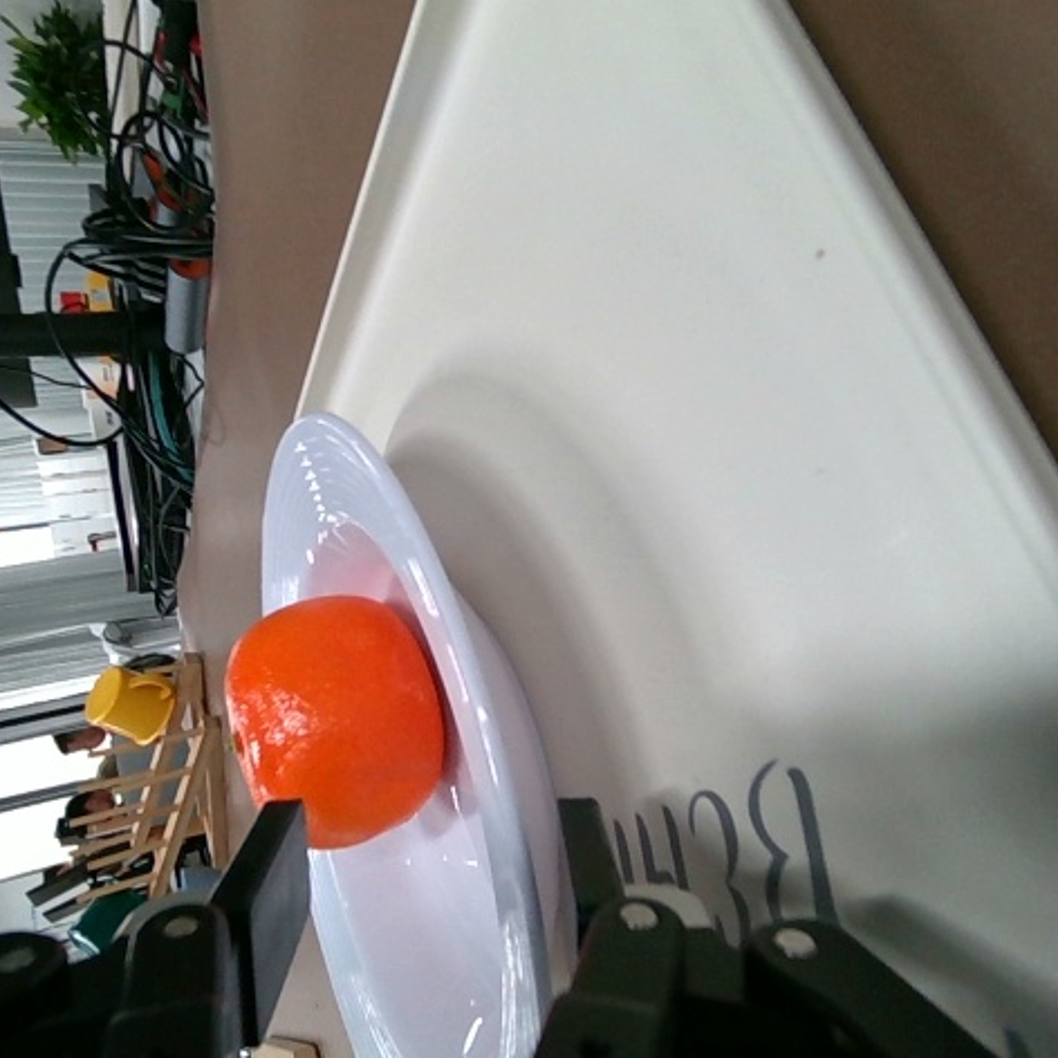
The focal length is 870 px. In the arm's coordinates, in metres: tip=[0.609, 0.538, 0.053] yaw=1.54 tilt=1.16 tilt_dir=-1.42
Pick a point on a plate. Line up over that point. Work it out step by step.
Plate: at (487, 756)
Going straight down, the gripper lands at: (633, 780)
Offset right in the picture ≈ 0.002 m
Offset up in the picture ≈ 0.016 m
Picture right, in the arm's axes = (cos(yaw), sin(yaw)) = (cos(1.54), sin(1.54)) = (0.031, 1.000)
Picture up, in the arm's axes = (-sin(yaw), cos(yaw)) = (-1.000, 0.031)
Move = offset right × picture right + offset up × picture up = 0.002 × (0.031, 1.000) + 0.016 × (-1.000, 0.031) = (-0.016, 0.002) m
New position = tip + move = (0.609, 0.538) + (-0.016, 0.002) = (0.593, 0.540) m
Distance to move = √((-0.016)² + 0.002²) = 0.016 m
Lined up to begin with (within 0.02 m)? 0.016 < 0.02, so yes
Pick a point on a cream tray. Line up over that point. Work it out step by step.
Cream tray: at (729, 431)
Going straight down, the gripper lands at: (633, 780)
Offset right in the picture ≈ 0.023 m
Offset up in the picture ≈ 0.078 m
Picture right, in the arm's axes = (cos(yaw), sin(yaw)) = (cos(1.54), sin(1.54)) = (0.031, 1.000)
Picture up, in the arm's axes = (-sin(yaw), cos(yaw)) = (-1.000, 0.031)
Move = offset right × picture right + offset up × picture up = 0.023 × (0.031, 1.000) + 0.078 × (-1.000, 0.031) = (-0.077, 0.025) m
New position = tip + move = (0.609, 0.538) + (-0.077, 0.025) = (0.532, 0.563) m
Distance to move = √((-0.077)² + 0.025²) = 0.081 m
Lined up to begin with (within 0.02 m)? 0.081 ≥ 0.02, so no
